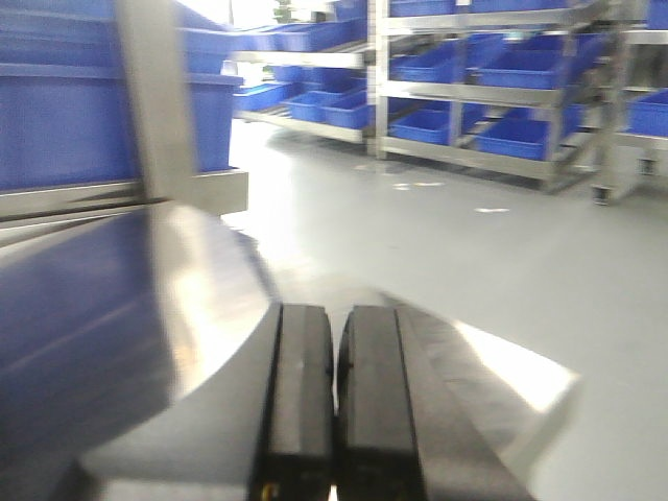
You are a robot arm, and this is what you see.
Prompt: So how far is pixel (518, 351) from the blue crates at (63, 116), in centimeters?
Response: 60.0 centimeters

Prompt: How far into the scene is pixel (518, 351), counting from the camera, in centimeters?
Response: 37.0 centimeters

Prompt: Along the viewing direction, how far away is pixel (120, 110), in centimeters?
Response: 69.2 centimeters

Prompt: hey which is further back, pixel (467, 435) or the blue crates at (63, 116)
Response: the blue crates at (63, 116)

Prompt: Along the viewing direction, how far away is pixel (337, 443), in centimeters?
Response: 8.0 centimeters

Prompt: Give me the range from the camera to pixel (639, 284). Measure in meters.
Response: 1.878 meters

